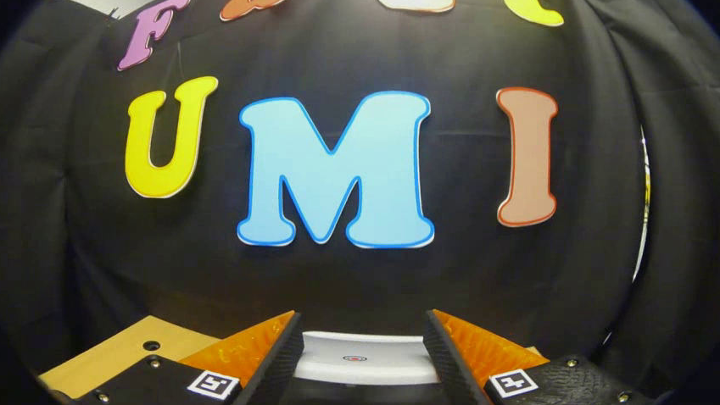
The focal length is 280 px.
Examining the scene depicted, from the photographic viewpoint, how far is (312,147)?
0.439 metres

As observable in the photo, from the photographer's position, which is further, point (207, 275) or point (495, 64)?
point (207, 275)

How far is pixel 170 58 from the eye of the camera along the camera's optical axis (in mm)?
483

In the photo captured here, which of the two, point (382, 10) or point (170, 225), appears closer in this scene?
point (382, 10)

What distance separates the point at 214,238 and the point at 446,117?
51.6 cm

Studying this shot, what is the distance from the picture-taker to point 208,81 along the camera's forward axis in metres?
0.471

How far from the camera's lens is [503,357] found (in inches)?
3.33

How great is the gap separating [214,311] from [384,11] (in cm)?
86.1

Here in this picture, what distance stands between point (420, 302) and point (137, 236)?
0.691 m

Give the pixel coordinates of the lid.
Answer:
[360, 357]

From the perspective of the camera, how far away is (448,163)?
0.434 meters

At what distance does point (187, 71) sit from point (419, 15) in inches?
21.59

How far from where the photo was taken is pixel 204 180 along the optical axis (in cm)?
47.8

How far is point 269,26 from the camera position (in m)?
0.460

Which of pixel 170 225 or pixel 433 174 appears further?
pixel 170 225

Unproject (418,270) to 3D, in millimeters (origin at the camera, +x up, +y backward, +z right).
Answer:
(-140, -464, 105)

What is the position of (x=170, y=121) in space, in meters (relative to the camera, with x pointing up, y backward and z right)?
(0.209, -0.481, -0.433)

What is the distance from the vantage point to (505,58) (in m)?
0.412
